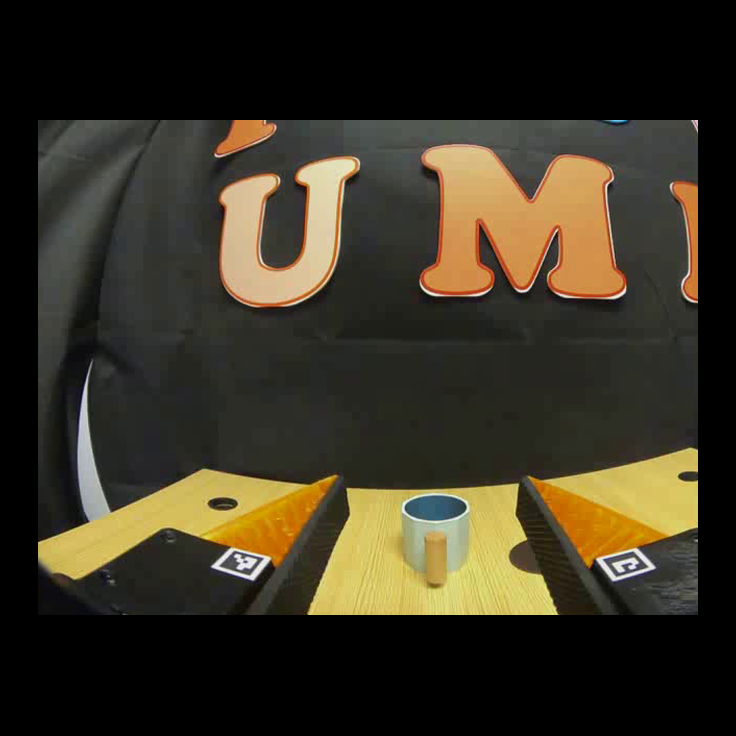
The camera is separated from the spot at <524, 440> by 50.1 centimetres.
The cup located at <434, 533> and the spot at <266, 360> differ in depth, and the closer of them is the cup located at <434, 533>.
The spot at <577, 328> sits 46.7 centimetres from the camera.
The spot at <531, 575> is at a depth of 27.8 centimetres.
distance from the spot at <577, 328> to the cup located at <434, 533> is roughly 42.1 centimetres
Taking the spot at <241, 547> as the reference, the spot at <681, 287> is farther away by 31.1 centimetres.
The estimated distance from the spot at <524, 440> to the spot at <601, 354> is 21.4 centimetres.
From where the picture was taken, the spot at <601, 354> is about 46.3 centimetres away.
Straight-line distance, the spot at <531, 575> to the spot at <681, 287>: 61.4 centimetres.
